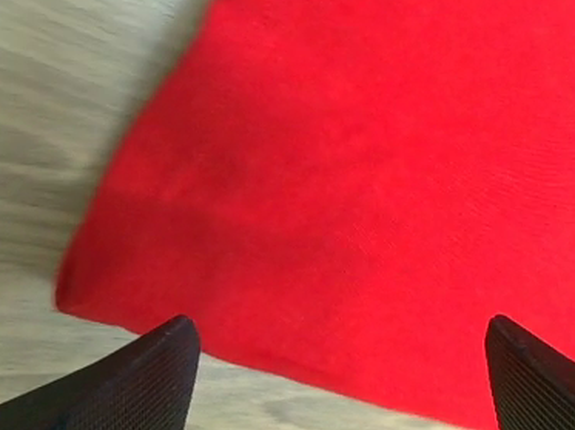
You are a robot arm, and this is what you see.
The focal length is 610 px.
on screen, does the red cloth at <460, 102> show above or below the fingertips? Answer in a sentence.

The red cloth at <460, 102> appears above the fingertips in the picture.

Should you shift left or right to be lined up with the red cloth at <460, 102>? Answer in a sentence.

In the photo, the red cloth at <460, 102> is found to the right of the gripper.

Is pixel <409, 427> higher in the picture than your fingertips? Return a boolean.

False.

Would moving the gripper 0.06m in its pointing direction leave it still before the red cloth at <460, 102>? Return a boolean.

True

